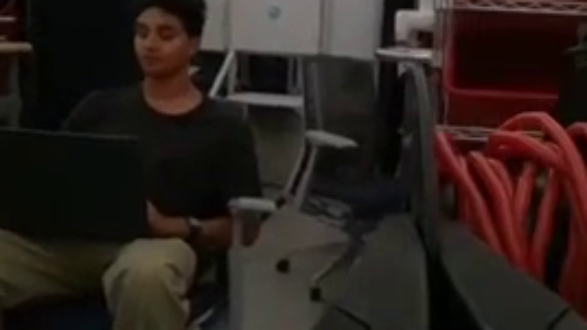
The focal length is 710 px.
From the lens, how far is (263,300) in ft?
9.933

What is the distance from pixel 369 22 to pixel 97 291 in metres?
3.441

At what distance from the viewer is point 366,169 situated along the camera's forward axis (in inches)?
123.13

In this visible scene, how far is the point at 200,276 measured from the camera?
1.838 meters

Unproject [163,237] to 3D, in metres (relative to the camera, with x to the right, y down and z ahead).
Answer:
(-0.287, 0.160, 1.638)

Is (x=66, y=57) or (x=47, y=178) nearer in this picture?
(x=47, y=178)

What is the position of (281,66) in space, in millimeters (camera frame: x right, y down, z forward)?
(-75, -699, 5035)

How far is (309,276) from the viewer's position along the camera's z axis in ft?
10.809

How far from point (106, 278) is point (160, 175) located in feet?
1.177

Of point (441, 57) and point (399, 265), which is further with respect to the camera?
point (441, 57)

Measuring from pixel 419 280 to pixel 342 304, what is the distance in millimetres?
11

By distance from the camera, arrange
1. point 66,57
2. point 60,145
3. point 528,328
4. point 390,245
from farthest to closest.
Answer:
point 66,57 → point 60,145 → point 390,245 → point 528,328

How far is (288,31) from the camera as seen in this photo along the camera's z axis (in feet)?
15.894

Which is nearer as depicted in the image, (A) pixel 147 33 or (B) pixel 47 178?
(B) pixel 47 178

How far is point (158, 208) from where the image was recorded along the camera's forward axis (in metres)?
1.763

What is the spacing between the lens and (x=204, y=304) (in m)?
1.845

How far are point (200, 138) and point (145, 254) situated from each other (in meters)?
0.439

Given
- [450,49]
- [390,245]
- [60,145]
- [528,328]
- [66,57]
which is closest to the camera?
[528,328]

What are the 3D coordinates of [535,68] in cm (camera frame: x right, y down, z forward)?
(62.3, -24.7, 176.0)

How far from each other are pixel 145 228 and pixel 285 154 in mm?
3478

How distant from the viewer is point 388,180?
3093mm

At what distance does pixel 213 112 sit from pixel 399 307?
73.65 inches

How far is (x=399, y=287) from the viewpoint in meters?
0.080
